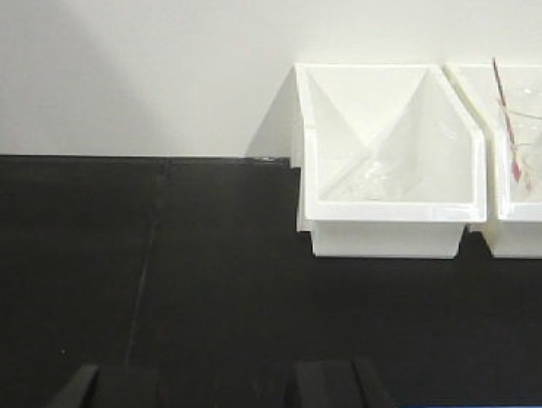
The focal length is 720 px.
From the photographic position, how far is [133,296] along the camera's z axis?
0.607 metres

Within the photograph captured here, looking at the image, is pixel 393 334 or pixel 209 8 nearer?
pixel 393 334

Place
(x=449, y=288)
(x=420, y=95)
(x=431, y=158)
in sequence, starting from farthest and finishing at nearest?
(x=420, y=95), (x=431, y=158), (x=449, y=288)

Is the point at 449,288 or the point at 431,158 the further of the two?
the point at 431,158

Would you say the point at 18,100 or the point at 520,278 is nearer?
the point at 520,278

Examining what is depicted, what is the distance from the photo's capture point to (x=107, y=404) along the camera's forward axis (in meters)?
0.099

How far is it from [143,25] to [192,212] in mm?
203

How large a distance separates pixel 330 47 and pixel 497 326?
34.6cm

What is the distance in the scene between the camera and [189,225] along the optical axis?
708 millimetres

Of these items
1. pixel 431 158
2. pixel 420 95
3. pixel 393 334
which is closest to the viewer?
pixel 393 334

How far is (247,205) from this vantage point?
745 mm

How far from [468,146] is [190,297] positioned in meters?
0.274

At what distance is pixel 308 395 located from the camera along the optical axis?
10.1 centimetres

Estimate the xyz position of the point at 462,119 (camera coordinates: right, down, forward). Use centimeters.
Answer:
(17.0, -7.5, 66.2)

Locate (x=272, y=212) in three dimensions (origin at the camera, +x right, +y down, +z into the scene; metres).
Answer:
(0.001, 0.009, 0.735)

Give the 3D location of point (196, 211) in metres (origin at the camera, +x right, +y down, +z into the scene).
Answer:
(-0.076, 0.008, 0.734)

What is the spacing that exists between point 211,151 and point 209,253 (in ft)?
0.651

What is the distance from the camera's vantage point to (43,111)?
79.5cm

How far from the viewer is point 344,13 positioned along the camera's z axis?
761 mm

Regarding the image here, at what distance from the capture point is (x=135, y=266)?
0.644 meters

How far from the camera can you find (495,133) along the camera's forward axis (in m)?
0.643

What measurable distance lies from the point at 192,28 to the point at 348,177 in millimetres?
226

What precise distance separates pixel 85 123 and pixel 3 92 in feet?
0.303
